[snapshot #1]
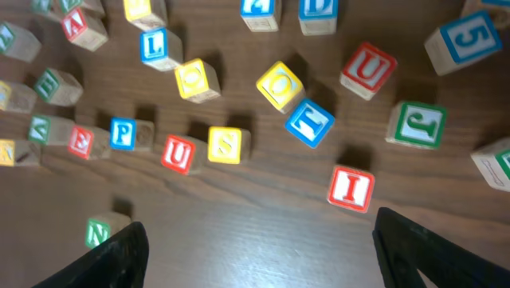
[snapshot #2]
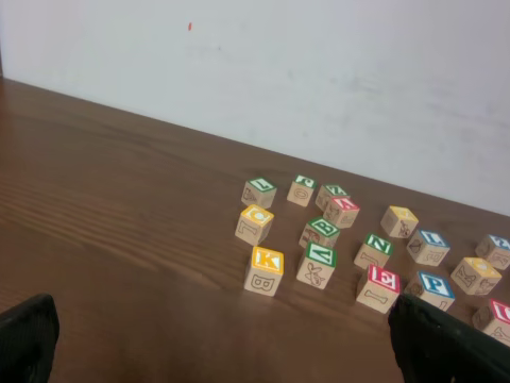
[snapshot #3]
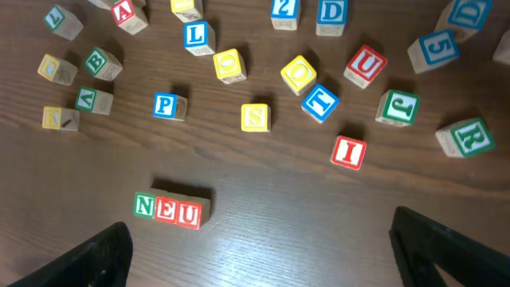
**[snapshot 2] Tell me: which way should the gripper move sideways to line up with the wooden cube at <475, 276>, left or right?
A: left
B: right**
B: right

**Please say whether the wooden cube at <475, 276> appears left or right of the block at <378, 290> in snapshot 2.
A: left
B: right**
B: right

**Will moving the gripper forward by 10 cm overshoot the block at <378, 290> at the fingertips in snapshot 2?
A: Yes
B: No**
B: No

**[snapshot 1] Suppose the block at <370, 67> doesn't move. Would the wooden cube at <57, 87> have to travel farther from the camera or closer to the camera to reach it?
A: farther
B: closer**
B: closer

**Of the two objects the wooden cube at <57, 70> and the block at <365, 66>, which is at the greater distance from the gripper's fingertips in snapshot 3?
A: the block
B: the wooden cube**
B: the wooden cube

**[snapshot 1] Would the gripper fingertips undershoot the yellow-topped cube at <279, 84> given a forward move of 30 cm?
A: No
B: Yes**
A: No

